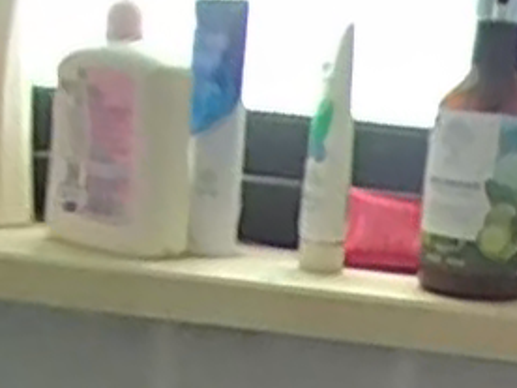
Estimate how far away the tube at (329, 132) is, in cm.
74.0
